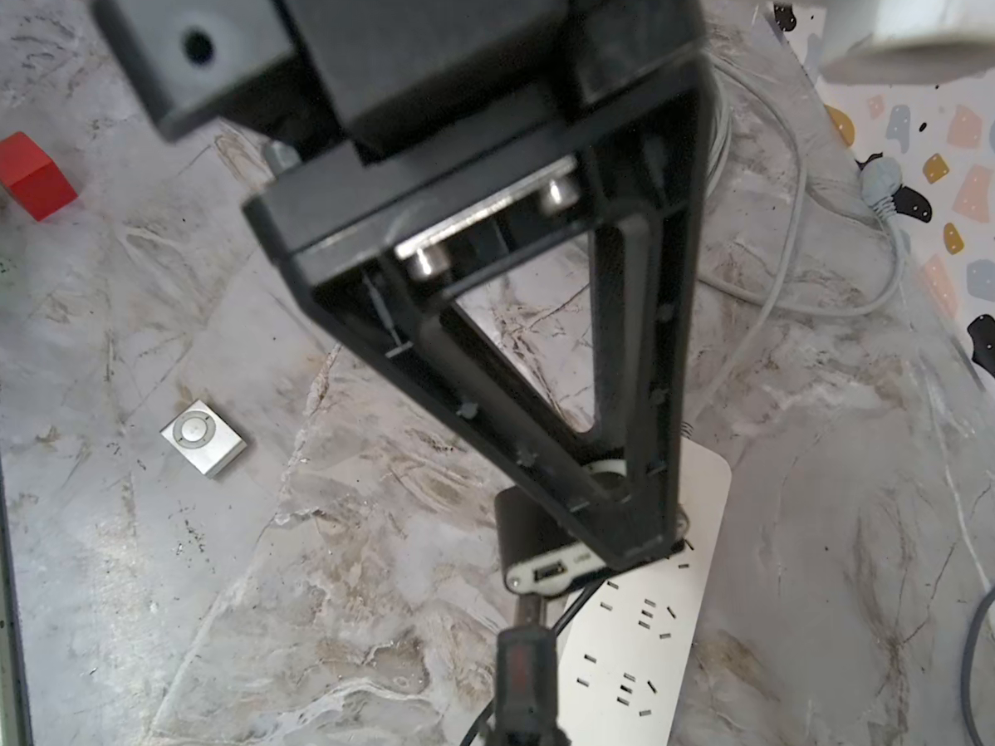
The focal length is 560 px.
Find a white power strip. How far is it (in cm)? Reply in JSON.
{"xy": [629, 635], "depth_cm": 32.9}
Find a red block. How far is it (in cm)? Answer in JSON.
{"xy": [15, 160], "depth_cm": 34.4}
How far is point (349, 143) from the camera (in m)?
0.071
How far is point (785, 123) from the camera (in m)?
0.537
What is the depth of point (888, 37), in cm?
9.1
